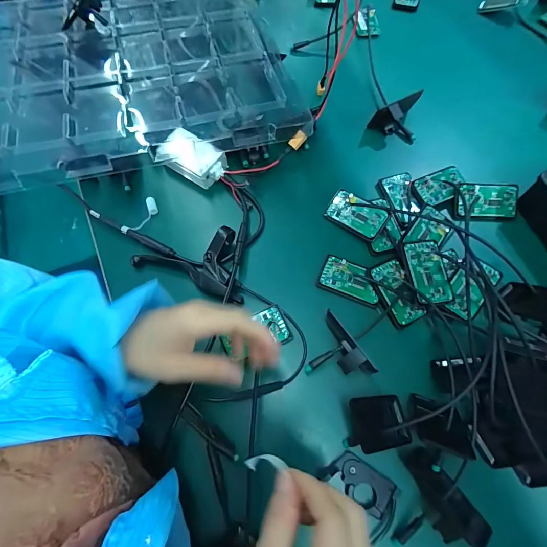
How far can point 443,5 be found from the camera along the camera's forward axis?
2.078ft

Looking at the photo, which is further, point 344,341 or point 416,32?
point 416,32

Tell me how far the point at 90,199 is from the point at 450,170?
0.53 metres

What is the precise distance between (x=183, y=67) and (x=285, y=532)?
551 millimetres

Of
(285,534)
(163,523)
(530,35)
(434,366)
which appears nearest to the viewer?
(285,534)

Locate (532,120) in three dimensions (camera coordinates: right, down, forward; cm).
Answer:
(40.6, -24.0, 52.1)

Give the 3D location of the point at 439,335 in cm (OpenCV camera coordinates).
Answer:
(19.6, 7.3, 39.2)

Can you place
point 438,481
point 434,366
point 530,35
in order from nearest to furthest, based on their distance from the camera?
point 438,481
point 434,366
point 530,35

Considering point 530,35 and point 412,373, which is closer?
point 412,373

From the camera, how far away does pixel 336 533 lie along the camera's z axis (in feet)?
0.59

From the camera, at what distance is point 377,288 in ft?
1.31

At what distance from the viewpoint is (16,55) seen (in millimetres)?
491

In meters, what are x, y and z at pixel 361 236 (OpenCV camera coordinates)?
(0.116, -0.049, 0.439)

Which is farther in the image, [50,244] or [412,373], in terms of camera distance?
[50,244]

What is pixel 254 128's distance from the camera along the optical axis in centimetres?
42.6

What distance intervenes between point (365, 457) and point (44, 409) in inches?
11.66

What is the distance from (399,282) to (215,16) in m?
0.53

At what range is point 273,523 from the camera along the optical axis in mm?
192

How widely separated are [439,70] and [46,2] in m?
0.68

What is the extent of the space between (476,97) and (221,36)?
0.45m

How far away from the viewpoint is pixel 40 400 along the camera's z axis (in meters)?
0.20

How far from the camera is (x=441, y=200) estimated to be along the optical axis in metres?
0.45

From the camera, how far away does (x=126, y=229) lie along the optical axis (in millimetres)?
451
